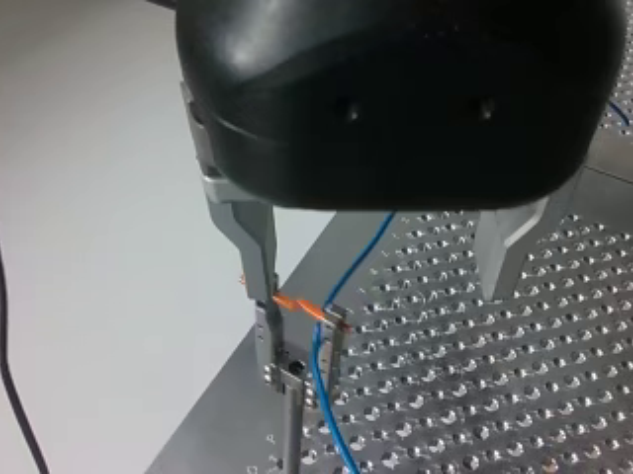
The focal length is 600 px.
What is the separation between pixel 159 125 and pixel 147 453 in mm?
315

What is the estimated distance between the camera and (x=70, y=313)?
40.2cm

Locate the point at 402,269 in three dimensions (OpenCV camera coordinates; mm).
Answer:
(61, 23, 421)

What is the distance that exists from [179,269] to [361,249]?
0.131m

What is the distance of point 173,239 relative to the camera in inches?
17.81

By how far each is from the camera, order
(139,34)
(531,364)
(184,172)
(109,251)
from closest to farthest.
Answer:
(531,364), (109,251), (184,172), (139,34)

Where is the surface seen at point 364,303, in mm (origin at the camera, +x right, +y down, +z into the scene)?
(32, 44, 400)

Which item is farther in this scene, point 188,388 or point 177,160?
point 177,160

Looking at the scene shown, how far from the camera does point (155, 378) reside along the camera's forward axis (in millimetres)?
367

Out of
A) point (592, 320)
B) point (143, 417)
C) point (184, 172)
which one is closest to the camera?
point (143, 417)

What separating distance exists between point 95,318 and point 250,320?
3.95 inches

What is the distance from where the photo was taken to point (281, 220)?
471 mm

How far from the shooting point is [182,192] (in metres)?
0.490

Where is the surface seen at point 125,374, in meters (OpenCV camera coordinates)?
(-0.116, 0.084, 0.368)

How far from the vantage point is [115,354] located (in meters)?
0.379

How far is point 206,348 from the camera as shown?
1.262 feet

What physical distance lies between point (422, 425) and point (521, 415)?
0.060 meters

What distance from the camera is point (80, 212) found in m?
0.471

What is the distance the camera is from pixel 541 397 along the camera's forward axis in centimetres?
35.7

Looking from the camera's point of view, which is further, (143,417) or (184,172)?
(184,172)

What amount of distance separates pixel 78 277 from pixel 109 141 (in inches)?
6.21

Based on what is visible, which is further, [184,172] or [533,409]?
[184,172]

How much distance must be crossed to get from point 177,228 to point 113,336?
0.342ft
